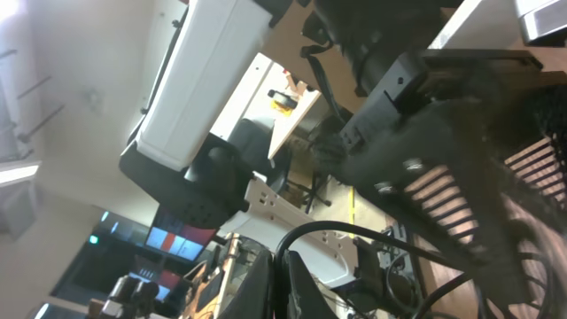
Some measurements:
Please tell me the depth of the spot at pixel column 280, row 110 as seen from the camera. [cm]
around 227.1 cm
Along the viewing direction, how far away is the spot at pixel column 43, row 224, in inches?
around 134.1 in
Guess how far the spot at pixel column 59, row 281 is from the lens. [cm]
around 325.3 cm
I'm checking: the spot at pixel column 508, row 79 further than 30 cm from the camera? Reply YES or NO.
NO
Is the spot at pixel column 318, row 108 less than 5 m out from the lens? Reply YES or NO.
YES
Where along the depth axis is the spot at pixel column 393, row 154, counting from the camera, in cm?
around 12.0 cm
